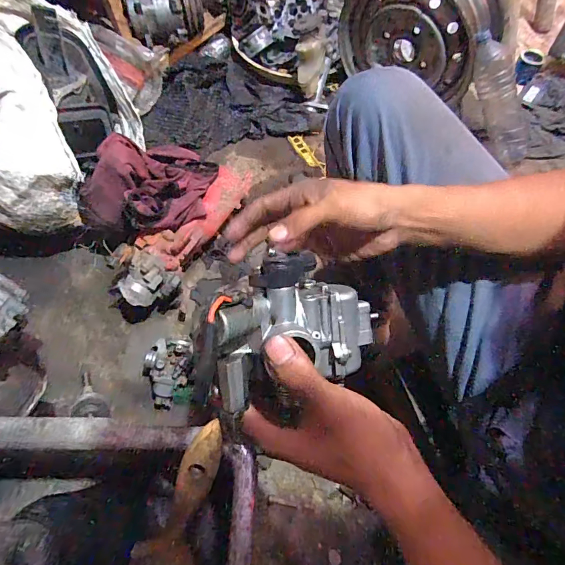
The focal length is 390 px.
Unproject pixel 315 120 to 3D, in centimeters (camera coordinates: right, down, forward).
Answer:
(8.6, -42.5, 96.6)

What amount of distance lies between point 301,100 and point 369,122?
2.124 feet

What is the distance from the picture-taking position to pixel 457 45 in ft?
2.560

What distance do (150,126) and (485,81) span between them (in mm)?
808

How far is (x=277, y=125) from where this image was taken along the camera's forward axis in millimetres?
976

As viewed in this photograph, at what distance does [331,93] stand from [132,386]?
0.876 meters

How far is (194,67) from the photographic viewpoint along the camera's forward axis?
39.12 inches

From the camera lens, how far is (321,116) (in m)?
0.963

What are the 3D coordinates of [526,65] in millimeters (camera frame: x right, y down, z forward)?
(681, -605, 998)

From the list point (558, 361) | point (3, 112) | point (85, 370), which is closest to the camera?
point (558, 361)

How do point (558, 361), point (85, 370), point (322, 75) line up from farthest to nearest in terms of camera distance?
point (322, 75) → point (85, 370) → point (558, 361)

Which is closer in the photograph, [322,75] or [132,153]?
[132,153]

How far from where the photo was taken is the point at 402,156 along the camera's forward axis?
15.65 inches

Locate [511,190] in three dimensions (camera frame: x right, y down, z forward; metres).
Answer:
(0.223, -0.090, 0.361)

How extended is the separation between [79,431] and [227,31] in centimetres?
111.1

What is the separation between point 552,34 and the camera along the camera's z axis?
3.733 ft

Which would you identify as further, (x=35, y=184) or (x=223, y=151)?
(x=223, y=151)

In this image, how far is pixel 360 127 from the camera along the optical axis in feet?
1.353

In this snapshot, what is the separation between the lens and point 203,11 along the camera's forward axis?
0.984 m

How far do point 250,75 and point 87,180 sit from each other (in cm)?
57.9

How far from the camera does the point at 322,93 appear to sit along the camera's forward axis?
101.0 centimetres

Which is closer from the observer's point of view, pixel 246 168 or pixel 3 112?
pixel 3 112

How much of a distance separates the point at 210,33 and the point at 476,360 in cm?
106.3
